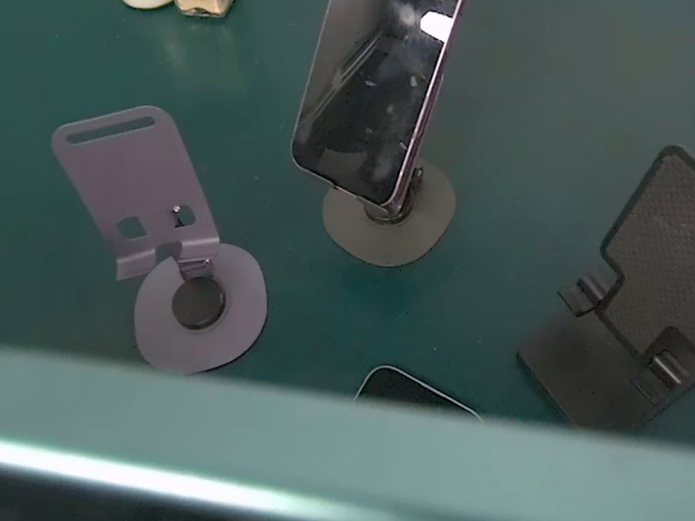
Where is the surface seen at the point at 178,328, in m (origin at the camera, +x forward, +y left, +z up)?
(0.386, 0.101, -0.039)

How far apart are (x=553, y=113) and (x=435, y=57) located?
0.501 feet

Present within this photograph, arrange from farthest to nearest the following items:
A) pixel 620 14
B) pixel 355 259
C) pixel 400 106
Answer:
pixel 620 14
pixel 355 259
pixel 400 106

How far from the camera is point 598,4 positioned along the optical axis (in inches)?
18.96

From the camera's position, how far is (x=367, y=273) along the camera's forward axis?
390 mm

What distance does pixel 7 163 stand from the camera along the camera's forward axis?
1.566 feet

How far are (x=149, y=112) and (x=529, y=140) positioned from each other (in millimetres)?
251

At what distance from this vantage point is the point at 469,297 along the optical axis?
373mm

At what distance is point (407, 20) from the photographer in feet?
1.05

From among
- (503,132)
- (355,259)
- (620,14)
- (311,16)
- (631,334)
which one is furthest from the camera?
(311,16)

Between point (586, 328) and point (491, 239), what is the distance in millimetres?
78

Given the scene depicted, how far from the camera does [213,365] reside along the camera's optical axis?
37.1cm

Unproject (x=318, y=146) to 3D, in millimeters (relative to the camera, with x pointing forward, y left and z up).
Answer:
(356, 14, 59)

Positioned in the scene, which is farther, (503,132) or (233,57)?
(233,57)

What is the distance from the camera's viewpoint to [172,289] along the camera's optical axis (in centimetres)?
40.0

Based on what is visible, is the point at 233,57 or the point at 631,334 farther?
the point at 233,57

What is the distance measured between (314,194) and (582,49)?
0.22m

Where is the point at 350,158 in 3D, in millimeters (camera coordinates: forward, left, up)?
(348, -3, 52)

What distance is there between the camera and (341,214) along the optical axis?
0.41 meters

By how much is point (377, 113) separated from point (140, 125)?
11.9 cm

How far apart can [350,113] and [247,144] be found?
0.439 ft

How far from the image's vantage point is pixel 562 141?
422 millimetres

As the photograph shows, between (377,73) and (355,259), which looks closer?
(377,73)
